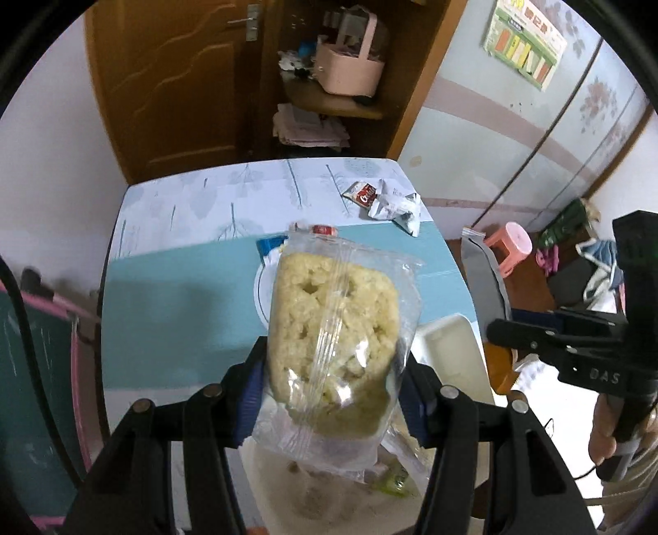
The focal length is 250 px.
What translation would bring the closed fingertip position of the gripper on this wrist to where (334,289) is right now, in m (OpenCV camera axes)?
(0.003, -0.031, -0.033)

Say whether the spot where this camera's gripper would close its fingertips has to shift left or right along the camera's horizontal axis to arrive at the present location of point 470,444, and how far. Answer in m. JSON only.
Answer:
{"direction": "right", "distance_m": 0.038}

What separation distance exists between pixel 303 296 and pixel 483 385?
0.319 meters

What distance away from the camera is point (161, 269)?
353 mm

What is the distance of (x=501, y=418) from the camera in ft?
0.198

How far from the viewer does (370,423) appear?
0.091 metres

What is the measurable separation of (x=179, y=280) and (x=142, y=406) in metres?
0.340

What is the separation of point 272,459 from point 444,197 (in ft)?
3.777

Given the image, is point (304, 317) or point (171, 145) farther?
point (171, 145)

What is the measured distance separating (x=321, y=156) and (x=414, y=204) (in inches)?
26.43

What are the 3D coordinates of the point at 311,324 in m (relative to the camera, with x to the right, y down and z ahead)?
(-0.006, 0.017, 0.093)

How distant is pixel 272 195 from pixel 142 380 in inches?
15.54

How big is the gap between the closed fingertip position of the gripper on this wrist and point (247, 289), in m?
0.266

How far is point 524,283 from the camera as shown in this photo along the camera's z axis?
4.674ft

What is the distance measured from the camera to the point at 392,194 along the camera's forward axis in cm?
44.3

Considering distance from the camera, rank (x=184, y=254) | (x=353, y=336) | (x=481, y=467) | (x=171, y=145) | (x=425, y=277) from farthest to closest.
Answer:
(x=171, y=145) > (x=425, y=277) > (x=184, y=254) > (x=481, y=467) > (x=353, y=336)

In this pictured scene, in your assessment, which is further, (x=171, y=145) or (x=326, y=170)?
(x=171, y=145)

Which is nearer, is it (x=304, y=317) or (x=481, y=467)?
(x=304, y=317)

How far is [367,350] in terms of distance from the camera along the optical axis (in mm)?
92

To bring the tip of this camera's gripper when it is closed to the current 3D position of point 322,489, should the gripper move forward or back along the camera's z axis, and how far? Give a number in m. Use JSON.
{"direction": "forward", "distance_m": 0.078}

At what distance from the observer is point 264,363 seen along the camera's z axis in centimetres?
9.4

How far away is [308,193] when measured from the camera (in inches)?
18.76

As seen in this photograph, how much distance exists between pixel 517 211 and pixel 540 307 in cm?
73.4

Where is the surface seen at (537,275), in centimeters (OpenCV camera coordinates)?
(169.0, -3.6, 151.6)

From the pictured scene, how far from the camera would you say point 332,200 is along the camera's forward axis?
1.570ft

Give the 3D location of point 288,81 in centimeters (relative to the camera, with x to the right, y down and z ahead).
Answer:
(-13.6, -69.5, 68.1)

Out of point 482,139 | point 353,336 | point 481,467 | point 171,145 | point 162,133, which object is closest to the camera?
point 353,336
